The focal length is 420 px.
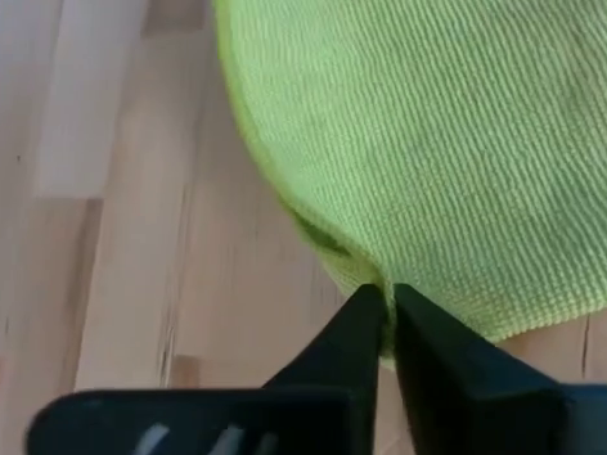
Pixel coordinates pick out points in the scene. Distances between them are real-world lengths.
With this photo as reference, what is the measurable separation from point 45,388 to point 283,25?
16.8 cm

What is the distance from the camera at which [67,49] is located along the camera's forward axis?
205 mm

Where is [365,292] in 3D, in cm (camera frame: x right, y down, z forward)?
(1.5, 1.5, 9.7)

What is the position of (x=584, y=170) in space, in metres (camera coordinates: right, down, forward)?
(0.074, -0.015, 0.103)

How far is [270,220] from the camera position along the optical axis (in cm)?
14.5

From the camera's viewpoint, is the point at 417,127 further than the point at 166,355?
No

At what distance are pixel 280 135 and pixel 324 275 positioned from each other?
0.157 ft

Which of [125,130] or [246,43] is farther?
[125,130]

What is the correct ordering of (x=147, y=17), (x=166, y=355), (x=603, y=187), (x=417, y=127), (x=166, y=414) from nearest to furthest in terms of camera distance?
(x=166, y=414) < (x=603, y=187) < (x=417, y=127) < (x=166, y=355) < (x=147, y=17)

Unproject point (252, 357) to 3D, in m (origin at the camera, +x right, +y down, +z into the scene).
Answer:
(-0.016, 0.043, 0.139)

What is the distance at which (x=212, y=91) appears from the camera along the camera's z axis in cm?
16.4

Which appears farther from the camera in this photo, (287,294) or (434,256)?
(287,294)

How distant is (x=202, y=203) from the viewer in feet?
0.518

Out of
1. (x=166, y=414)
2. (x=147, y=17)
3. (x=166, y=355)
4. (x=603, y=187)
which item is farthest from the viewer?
(x=147, y=17)

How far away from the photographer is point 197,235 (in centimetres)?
15.7

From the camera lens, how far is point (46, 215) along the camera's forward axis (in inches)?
7.56

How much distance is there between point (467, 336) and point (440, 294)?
0.136 ft

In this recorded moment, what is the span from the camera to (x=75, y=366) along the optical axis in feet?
0.561

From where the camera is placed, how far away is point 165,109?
0.568 ft

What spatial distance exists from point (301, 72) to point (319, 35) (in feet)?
0.047

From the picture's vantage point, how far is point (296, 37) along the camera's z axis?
0.475ft

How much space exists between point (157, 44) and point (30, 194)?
0.089m

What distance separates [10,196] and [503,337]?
0.215 metres
